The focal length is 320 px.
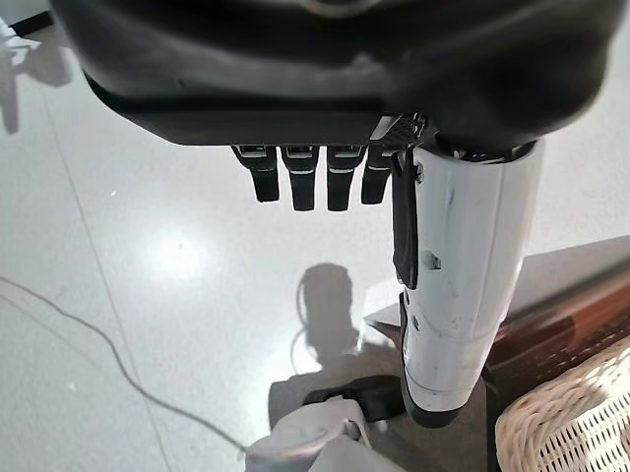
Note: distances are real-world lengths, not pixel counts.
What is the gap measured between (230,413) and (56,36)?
0.937 meters

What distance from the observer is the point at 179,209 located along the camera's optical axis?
62.8 centimetres

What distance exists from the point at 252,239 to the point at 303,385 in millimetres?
274

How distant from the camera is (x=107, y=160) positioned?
661mm

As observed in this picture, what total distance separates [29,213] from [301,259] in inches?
21.66

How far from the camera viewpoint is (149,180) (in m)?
0.646

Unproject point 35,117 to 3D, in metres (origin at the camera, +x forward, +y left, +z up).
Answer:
(0.694, 0.628, 0.252)

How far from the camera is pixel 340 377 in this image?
0.539 meters

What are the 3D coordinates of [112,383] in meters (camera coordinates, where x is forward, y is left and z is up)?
(0.540, 0.356, -0.256)

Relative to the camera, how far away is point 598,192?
62.4 centimetres

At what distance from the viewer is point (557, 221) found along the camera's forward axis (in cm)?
60.8

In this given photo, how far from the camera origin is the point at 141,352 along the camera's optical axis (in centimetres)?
55.3

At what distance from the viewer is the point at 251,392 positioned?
533mm

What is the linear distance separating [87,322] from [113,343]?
0.216 feet

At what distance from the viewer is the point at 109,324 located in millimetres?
568

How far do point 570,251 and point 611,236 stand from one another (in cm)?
9.1

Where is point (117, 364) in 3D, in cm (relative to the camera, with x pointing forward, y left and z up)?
(54.9, 35.3, -22.7)

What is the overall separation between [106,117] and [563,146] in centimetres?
96.0
